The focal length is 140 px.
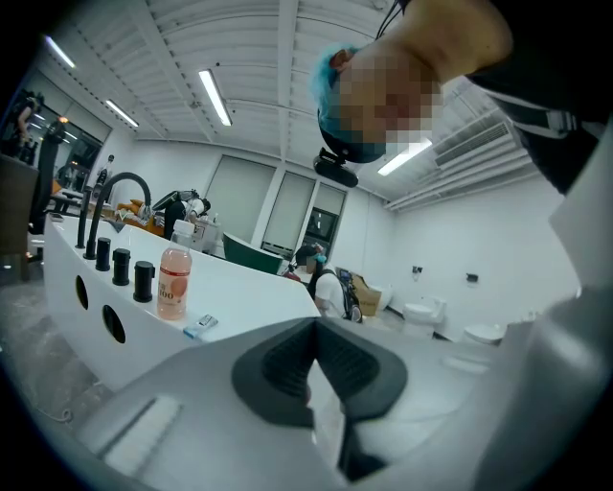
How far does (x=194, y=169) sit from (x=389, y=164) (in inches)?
167.05

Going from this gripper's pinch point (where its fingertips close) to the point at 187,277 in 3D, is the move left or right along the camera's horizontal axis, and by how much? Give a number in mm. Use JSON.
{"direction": "left", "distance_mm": 245}

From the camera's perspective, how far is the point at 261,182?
3.169 meters

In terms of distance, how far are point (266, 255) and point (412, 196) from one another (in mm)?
3157

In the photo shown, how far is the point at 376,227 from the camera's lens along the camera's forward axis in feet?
11.573

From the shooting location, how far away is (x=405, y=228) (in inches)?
123.20

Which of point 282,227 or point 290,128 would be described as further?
point 282,227

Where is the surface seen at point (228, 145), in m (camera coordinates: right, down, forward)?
(-1.900, -2.358, 2.753)

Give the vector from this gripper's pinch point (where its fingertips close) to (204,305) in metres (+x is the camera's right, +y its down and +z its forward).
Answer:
(-0.281, 0.105, 0.204)

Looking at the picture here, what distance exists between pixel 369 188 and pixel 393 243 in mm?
1527

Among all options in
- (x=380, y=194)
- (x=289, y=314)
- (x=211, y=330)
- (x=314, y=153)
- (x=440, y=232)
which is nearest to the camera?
(x=211, y=330)

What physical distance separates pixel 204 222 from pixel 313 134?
2.669 meters

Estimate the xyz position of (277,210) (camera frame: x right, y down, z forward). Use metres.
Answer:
(-0.734, -0.802, 3.258)

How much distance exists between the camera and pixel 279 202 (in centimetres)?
326.2

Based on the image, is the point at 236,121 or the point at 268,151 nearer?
the point at 236,121

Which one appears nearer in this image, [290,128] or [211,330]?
[211,330]

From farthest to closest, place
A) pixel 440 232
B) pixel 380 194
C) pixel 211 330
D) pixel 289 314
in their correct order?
1. pixel 380 194
2. pixel 440 232
3. pixel 289 314
4. pixel 211 330

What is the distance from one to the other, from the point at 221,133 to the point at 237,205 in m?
1.813

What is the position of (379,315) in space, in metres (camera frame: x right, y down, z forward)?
(1.347, 1.335, 2.433)

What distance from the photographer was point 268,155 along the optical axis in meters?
3.114

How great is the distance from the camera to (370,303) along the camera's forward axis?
2215mm

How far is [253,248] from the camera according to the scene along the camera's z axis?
2.414m

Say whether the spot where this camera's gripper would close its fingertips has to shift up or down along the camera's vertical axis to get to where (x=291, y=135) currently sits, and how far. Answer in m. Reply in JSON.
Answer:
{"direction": "up", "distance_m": 2.212}

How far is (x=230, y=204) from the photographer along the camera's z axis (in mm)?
3041

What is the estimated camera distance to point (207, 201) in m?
2.144

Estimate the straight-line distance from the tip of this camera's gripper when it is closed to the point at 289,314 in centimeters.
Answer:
38.4

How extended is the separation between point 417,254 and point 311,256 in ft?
8.710
